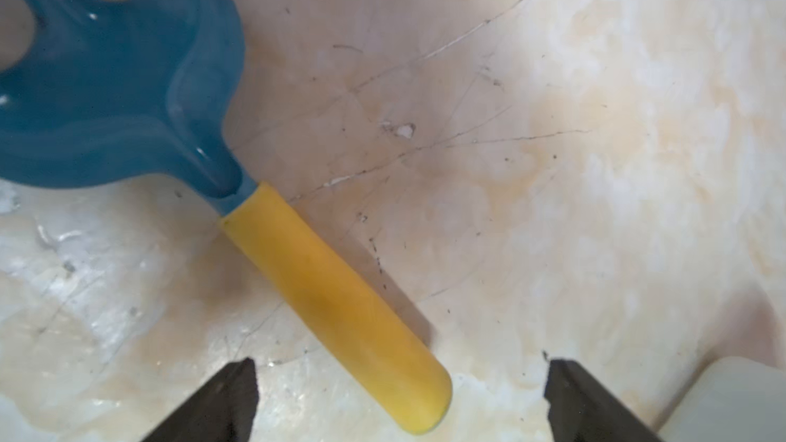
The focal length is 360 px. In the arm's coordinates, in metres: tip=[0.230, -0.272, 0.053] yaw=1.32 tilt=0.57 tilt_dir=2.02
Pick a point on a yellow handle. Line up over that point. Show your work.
Yellow handle: pixel (353, 322)
Where the gripper would land: (368, 338)
Error right in the image ≈ -0.005 m
Error up in the image ≈ 0.006 m
Image right, in the arm's axes = (cos(yaw), sin(yaw)) = (cos(1.32), sin(1.32)) = (0.248, 0.969)
Image up, in the arm's axes = (-sin(yaw), cos(yaw)) = (-0.969, 0.248)
Move = error right × image right + error up × image up = -0.005 × (0.248, 0.969) + 0.006 × (-0.969, 0.248) = (-0.007, -0.003) m
Target = tip + move = (0.230, -0.272) + (-0.007, -0.003) = (0.223, -0.275) m
Distance to move = √((-0.007)² + (-0.003)²) = 0.008 m
Lined up to begin with (within 0.02 m)? 0.008 < 0.02, so yes
